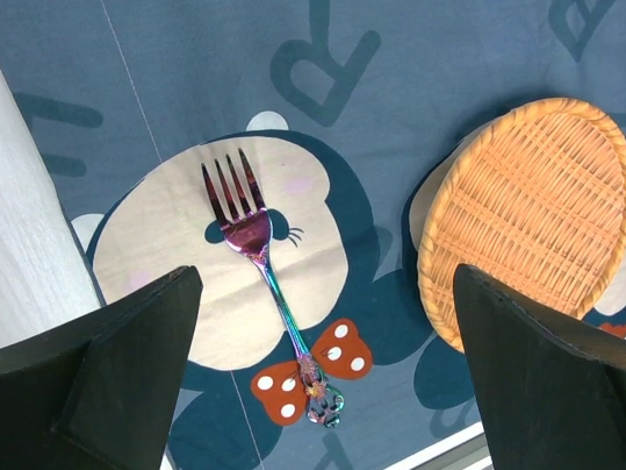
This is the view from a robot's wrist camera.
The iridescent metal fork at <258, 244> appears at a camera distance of 0.249 meters.
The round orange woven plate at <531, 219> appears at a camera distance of 0.304 meters.
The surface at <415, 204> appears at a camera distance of 0.274 meters.
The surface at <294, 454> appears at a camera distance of 0.306 meters.
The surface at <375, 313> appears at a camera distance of 0.292 meters.
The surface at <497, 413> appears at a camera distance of 0.111 meters.
